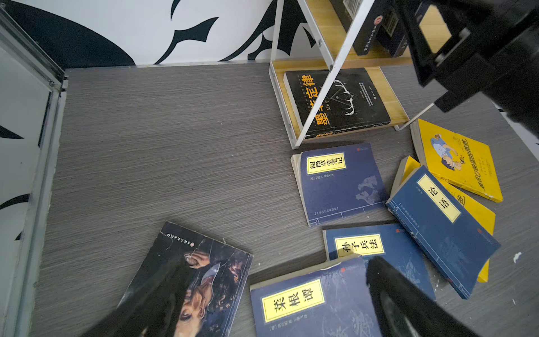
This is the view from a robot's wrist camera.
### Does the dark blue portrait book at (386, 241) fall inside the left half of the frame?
No

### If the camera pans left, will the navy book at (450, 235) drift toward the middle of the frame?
No

